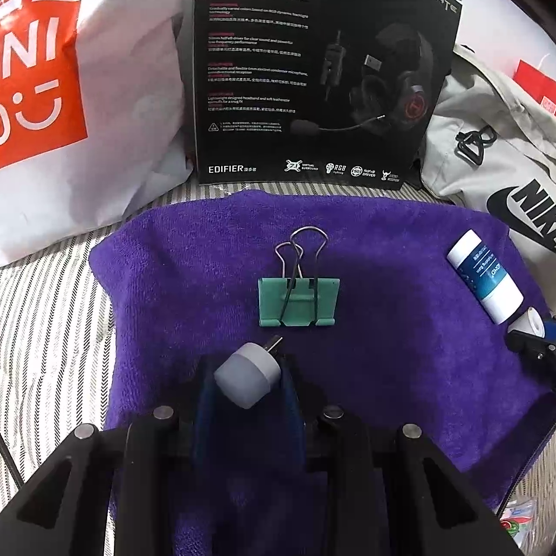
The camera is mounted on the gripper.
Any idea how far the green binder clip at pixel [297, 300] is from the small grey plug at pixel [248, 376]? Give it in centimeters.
The distance separating the green binder clip at pixel [297, 300] and the small grey plug at pixel [248, 376] is roughly 4.8 centimeters.
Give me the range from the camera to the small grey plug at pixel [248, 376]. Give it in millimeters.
The small grey plug at pixel [248, 376] sits 107 millimeters from the camera.
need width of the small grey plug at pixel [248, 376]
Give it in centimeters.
The small grey plug at pixel [248, 376] is approximately 2.7 centimeters in width.
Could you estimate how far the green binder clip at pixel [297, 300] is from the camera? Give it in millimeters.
The z-distance from the camera to the green binder clip at pixel [297, 300] is 133 millimeters.
